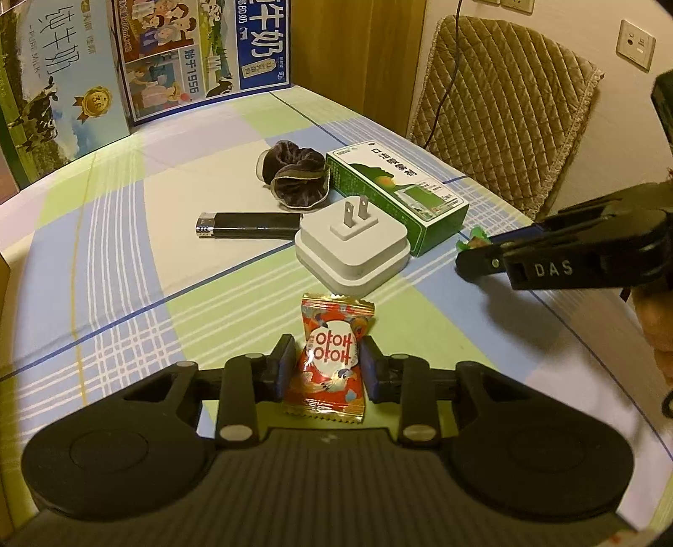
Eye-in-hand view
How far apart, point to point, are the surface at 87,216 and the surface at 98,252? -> ~2.7 inches
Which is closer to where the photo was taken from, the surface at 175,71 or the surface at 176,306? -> the surface at 176,306
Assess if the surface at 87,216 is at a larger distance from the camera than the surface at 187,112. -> no
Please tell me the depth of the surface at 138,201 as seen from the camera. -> ~10.2 inches
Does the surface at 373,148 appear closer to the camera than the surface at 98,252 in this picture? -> no
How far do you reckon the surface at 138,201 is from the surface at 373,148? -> ~9.0 inches
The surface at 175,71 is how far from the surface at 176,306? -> ~15.6 inches
